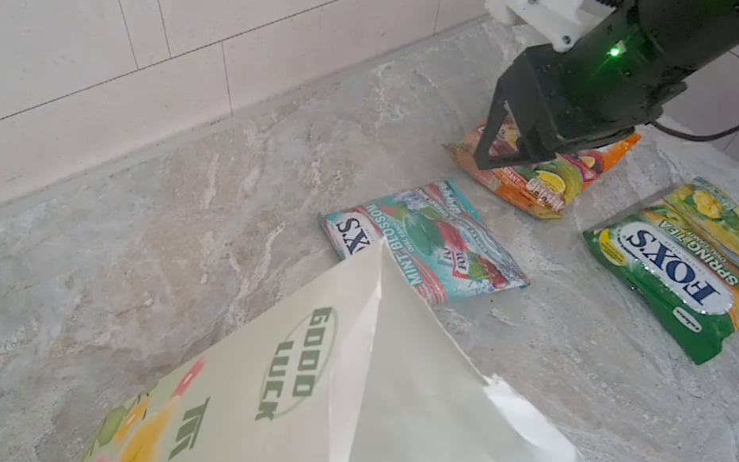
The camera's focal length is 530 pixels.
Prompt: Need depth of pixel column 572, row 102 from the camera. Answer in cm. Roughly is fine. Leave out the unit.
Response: 39

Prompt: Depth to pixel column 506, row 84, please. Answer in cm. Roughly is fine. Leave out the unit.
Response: 41

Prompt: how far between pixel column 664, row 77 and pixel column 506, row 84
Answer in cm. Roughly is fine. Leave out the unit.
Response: 10

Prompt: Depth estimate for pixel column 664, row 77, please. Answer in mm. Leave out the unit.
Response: 354

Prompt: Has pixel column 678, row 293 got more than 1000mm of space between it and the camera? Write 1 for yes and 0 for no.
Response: 0

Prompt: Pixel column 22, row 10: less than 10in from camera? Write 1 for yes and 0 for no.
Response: 0

